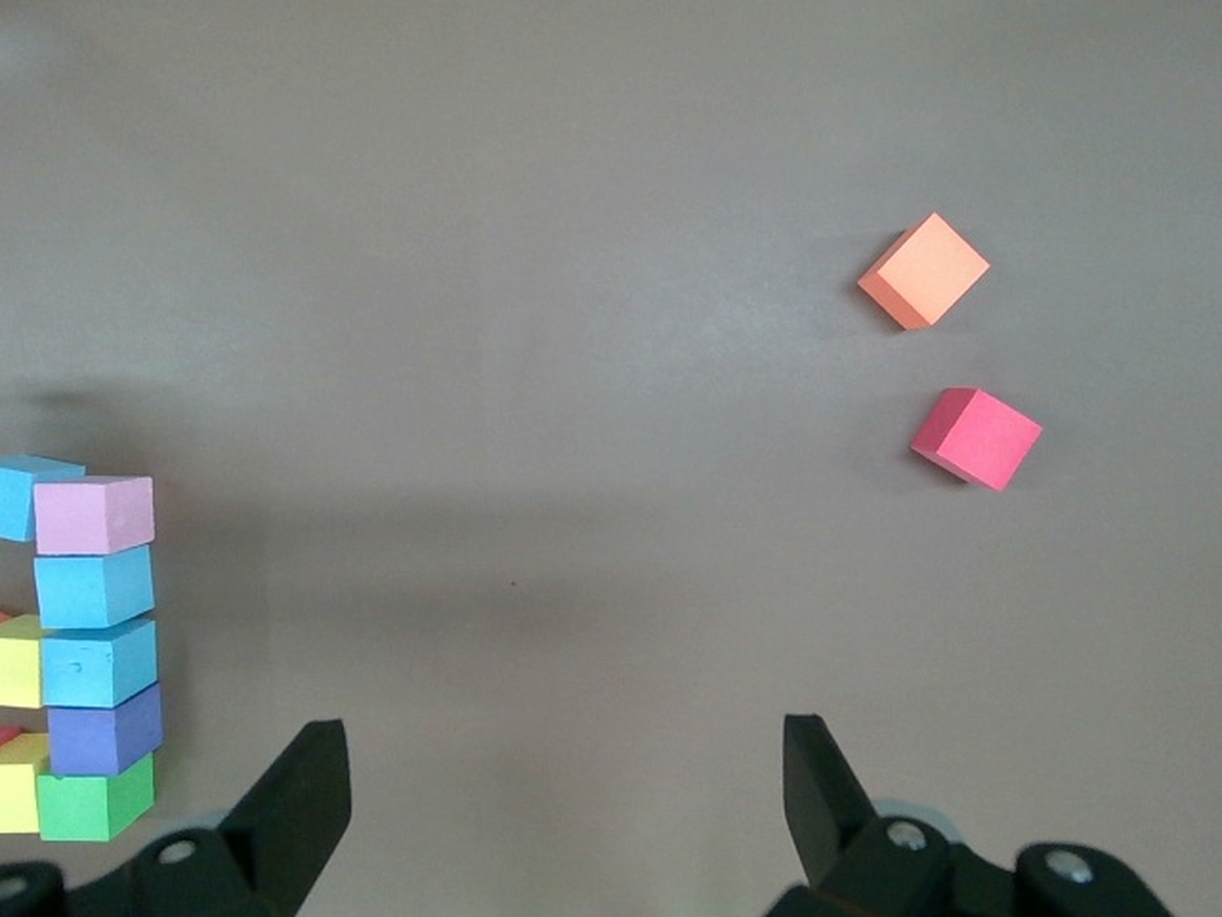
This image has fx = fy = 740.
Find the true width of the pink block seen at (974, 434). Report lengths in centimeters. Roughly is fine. Roughly 8cm
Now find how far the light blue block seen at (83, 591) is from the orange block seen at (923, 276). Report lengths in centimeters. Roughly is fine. Roughly 73cm
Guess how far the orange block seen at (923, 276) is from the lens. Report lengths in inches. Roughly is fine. Roughly 22in
